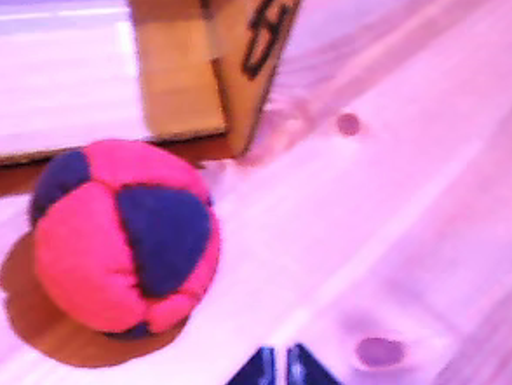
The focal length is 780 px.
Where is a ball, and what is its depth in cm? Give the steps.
Position in the image: (122, 211)
Opposite edges: (124, 141), (124, 337)
Size in pixels = 337 − 141 = 196 px
Real size ≈ 5.4 cm
Distance from the camera = focal length × real size ÷ size in pixels = 780 × 5.4 ÷ 196 = 21.5 cm
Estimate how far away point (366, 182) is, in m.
0.299
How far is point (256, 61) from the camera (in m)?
0.265
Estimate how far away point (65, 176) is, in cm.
21.2
